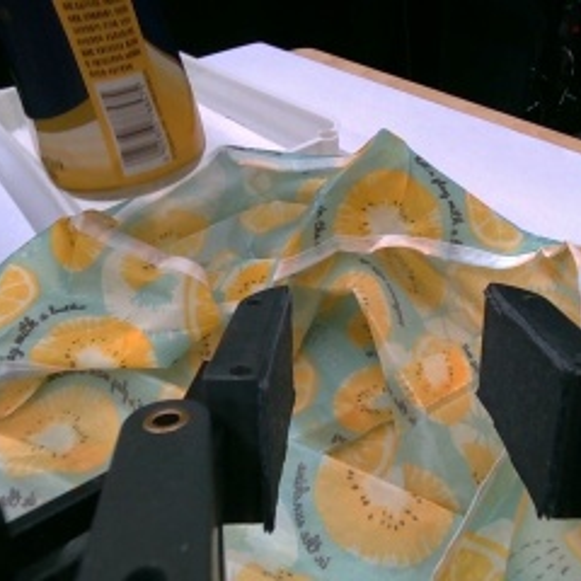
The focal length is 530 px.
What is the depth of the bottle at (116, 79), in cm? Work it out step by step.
Actual size ~ 5.4 cm
Endpoints: (25, 110), (177, 60)
Apparent size = sqrt((177 - 25)**2 + (110 - 60)**2) = 160 px
Depth = focal length * actual size / apparent size = 530 * 5.4 / 160 = 17.9 cm
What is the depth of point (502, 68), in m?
1.538
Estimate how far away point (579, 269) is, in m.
0.212
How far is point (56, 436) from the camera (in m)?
0.197
